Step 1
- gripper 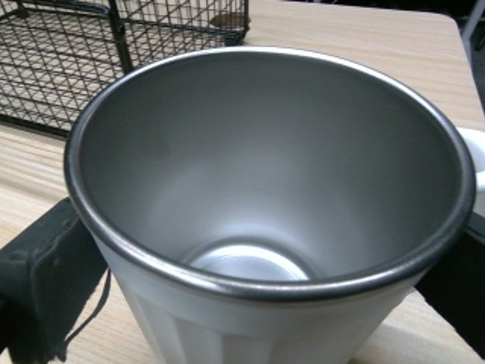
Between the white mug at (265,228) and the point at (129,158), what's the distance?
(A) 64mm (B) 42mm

A

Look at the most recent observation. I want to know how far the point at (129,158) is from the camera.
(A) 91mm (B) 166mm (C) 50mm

A

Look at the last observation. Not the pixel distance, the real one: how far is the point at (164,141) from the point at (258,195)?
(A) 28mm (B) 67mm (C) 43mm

C

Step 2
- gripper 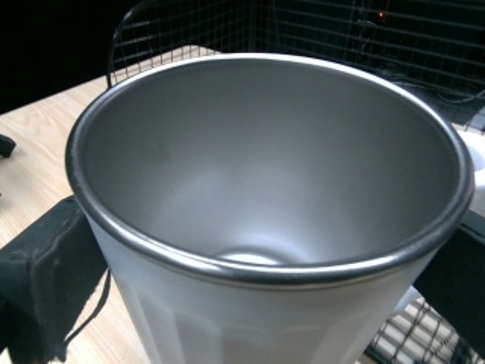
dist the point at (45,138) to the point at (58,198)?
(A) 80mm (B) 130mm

B

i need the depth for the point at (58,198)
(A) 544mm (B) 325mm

B

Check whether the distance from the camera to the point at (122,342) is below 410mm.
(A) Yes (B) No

A

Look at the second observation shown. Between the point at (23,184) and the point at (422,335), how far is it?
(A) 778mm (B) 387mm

B

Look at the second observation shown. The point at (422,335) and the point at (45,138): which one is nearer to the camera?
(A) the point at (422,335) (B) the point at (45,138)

A

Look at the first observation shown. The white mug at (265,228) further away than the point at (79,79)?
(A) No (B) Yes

A

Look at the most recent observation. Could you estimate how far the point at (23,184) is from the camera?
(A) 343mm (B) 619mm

A

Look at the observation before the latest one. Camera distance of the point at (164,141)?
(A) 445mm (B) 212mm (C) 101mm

C

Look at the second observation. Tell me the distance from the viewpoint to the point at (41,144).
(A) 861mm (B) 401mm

B

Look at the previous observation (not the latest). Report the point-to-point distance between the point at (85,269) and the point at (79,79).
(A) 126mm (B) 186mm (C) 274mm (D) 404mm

C

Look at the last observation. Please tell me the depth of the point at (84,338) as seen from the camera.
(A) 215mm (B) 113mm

A

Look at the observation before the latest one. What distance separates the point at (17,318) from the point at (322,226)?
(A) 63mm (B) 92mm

B

